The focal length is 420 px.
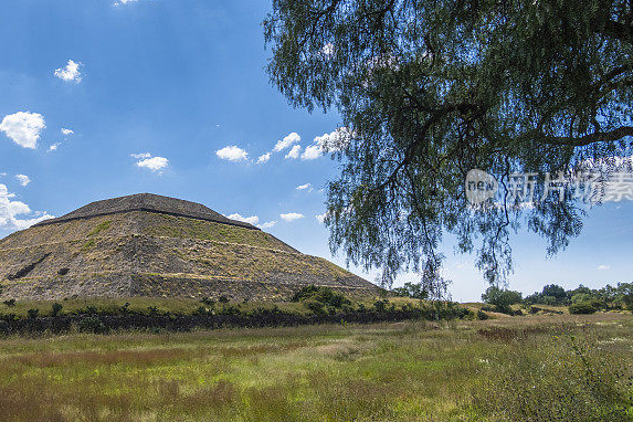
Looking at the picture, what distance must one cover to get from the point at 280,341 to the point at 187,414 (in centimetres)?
1579

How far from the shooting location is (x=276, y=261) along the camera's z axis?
64.6 m

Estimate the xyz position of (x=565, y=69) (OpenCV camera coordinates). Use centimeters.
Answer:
(343, -200, 625)

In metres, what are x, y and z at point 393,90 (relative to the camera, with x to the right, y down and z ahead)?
(1.46, -2.35, 8.30)

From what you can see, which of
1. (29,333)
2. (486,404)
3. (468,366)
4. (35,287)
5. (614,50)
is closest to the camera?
(614,50)

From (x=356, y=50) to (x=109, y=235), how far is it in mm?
51412

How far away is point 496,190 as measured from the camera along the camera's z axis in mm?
8751

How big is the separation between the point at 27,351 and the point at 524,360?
62.2ft

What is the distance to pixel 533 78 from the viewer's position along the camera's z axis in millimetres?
6409

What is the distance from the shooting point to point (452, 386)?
1023 cm

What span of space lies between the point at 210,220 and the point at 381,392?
63.5 m

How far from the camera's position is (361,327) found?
37751mm

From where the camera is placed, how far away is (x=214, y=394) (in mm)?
9313

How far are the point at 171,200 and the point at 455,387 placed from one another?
69.7 m

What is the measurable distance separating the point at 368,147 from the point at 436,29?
2.53 metres

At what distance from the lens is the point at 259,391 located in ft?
31.9

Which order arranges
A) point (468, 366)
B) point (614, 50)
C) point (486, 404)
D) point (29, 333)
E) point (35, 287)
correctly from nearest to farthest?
point (614, 50) → point (486, 404) → point (468, 366) → point (29, 333) → point (35, 287)

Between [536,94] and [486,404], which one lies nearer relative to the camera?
[536,94]

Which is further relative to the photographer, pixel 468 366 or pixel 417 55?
pixel 468 366

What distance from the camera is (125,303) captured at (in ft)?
110

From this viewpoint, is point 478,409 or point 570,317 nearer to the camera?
point 478,409

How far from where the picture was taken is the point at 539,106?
21.8 ft

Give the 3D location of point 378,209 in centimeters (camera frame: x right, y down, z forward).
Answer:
(121, -5, 883)
